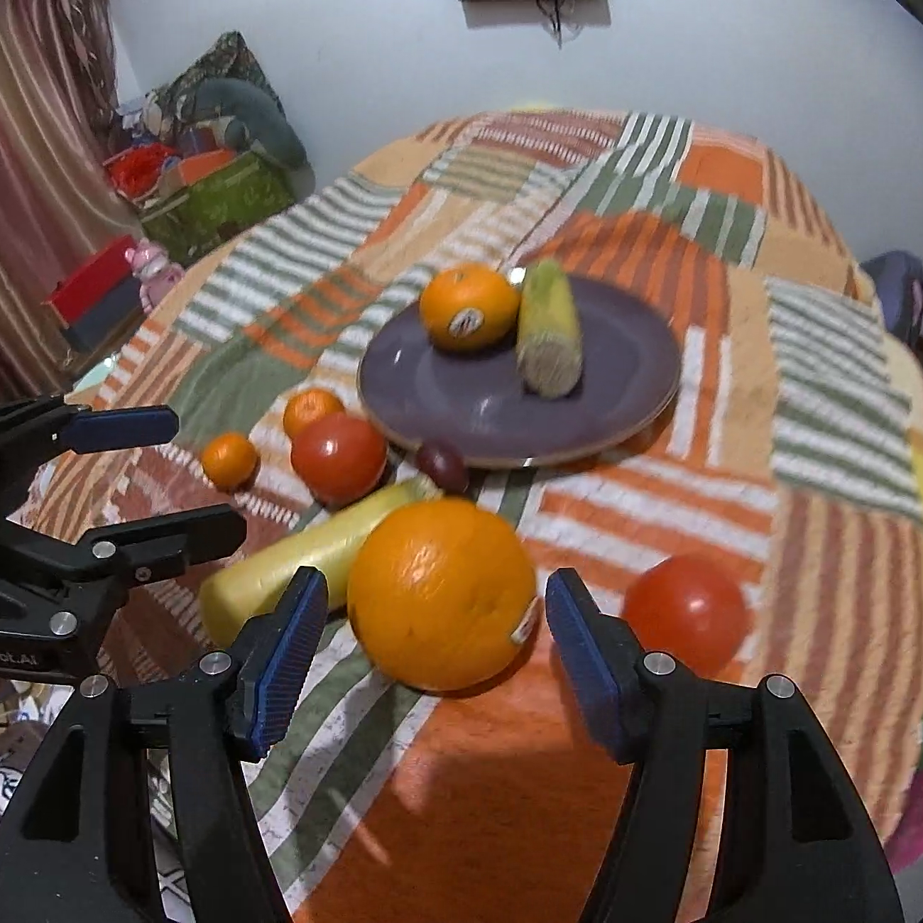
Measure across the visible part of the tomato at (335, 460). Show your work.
Physical span ≈ 4.1 cm
Edges: (305, 484), (375, 430)
Span in the image = √((375 − 305)² + (484 − 430)²) = 88 px
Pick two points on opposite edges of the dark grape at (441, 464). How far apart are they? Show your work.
Physical span ≈ 2.6 cm
Edges: (421, 446), (466, 487)
Span in the image = √((466 − 421)² + (487 − 446)²) = 61 px
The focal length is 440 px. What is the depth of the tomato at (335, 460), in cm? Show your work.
Distance = focal length × physical span ÷ span in the image = 440 × 4.1 ÷ 88 = 20.5 cm
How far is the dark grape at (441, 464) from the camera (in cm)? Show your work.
Distance = focal length × physical span ÷ span in the image = 440 × 2.6 ÷ 61 = 18.8 cm
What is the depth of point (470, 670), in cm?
13.1
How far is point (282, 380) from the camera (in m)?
0.305
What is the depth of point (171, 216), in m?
1.160
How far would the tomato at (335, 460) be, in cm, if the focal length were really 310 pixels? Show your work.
Distance = focal length × physical span ÷ span in the image = 310 × 4.1 ÷ 88 = 14.4 cm
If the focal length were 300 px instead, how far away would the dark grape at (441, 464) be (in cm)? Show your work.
Distance = focal length × physical span ÷ span in the image = 300 × 2.6 ÷ 61 = 12.8 cm
